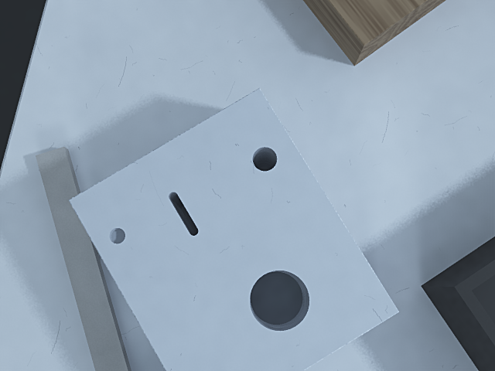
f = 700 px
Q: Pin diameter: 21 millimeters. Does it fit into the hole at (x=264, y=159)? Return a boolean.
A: False
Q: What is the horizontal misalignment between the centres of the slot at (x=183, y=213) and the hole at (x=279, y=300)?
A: 70 millimeters
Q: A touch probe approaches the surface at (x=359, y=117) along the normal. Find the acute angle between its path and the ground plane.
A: 90 deg
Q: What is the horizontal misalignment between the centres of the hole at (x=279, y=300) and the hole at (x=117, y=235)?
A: 95 millimeters
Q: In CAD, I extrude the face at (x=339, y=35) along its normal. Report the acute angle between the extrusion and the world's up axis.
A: 90 deg
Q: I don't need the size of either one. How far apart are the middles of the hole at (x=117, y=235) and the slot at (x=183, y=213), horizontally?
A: 38 millimeters
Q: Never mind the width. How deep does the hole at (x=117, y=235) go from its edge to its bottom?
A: 5 millimeters
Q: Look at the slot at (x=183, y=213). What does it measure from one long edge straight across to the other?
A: 5 millimeters
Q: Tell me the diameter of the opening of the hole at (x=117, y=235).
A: 9 millimeters
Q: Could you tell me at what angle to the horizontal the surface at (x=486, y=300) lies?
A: 0 deg
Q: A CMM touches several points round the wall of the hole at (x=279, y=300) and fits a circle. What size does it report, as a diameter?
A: 32 millimeters
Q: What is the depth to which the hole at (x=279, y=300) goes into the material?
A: 54 millimeters
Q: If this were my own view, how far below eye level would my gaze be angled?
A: 82 deg
